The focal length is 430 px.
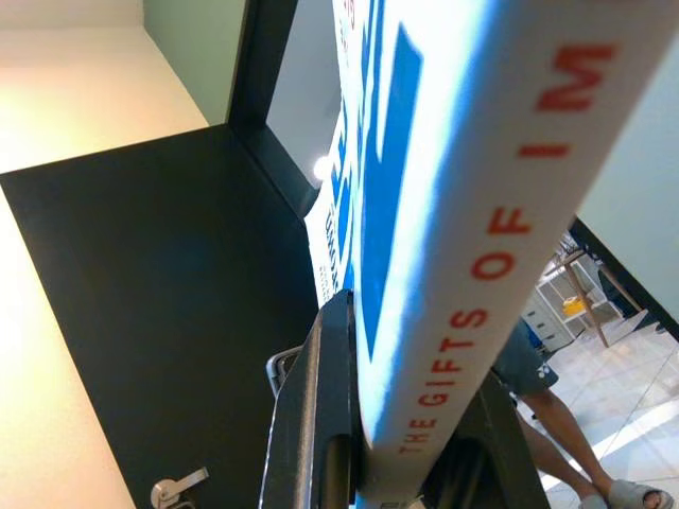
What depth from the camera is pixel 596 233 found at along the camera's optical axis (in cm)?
73.4

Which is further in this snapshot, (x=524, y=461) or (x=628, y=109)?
(x=524, y=461)

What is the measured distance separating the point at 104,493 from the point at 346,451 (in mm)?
1010

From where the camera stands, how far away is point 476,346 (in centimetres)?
5.4

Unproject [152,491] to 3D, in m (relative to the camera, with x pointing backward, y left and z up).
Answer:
(-0.853, 0.379, -0.490)

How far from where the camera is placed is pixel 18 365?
2.927 ft

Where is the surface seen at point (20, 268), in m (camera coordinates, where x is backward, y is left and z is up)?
(-0.988, 0.746, -0.047)

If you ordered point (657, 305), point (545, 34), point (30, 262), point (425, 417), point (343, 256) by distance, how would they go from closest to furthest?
point (545, 34), point (425, 417), point (343, 256), point (657, 305), point (30, 262)

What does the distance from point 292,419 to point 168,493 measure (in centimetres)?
98.2

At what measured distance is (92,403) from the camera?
895 millimetres

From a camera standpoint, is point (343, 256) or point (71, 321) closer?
point (343, 256)

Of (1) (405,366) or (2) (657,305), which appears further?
(2) (657,305)

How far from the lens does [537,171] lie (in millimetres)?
41

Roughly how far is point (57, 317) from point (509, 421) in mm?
1116

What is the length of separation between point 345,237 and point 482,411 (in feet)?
0.186

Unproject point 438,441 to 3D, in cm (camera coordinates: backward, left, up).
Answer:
(-6.3, -1.5, -2.9)

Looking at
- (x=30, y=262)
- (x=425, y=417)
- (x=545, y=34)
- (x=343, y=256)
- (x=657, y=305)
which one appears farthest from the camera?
(x=30, y=262)

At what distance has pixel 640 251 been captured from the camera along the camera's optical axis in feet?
2.244

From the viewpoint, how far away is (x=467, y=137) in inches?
1.64

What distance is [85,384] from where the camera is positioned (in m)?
0.907

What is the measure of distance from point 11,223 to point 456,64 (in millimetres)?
1291

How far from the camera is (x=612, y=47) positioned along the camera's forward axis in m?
0.038

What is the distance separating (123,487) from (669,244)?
3.528 feet
